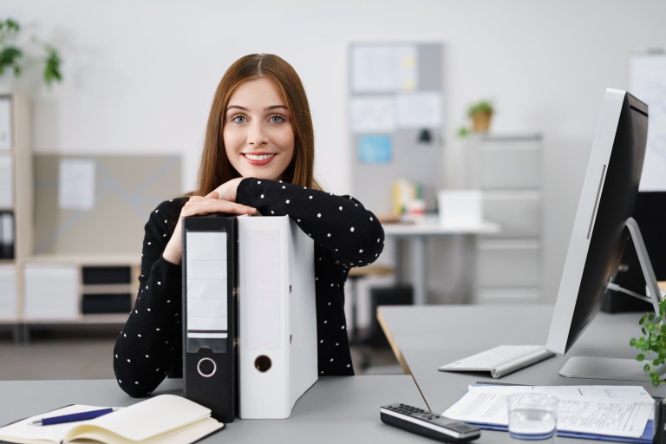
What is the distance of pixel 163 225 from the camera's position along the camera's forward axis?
1.24 meters

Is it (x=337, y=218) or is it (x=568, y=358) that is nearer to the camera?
(x=337, y=218)

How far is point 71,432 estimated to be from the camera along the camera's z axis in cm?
82

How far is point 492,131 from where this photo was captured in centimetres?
477

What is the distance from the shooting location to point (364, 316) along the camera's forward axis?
493 cm

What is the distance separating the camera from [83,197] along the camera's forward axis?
4828 mm

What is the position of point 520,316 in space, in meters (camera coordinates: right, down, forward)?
(0.50, 0.25, 1.76)

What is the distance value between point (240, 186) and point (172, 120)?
3.91 meters

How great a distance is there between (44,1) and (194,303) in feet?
14.9

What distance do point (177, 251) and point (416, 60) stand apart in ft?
13.1

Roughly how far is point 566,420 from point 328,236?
0.44 metres

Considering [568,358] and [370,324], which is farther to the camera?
[370,324]

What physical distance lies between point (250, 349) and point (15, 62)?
430 centimetres

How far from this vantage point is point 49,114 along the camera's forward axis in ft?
15.6

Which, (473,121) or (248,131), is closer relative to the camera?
(248,131)

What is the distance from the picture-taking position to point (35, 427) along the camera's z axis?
90cm

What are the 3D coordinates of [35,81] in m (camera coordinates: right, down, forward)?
(-2.13, -1.00, 4.74)

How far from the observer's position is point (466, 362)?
4.09 ft

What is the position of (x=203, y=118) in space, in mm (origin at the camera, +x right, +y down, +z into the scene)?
(-946, -756, 4824)

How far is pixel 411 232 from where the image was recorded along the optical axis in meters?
3.83

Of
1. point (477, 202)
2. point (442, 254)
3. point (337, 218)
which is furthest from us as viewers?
point (442, 254)

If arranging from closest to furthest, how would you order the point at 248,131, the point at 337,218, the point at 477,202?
the point at 337,218 < the point at 248,131 < the point at 477,202

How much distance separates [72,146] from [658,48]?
4196 mm
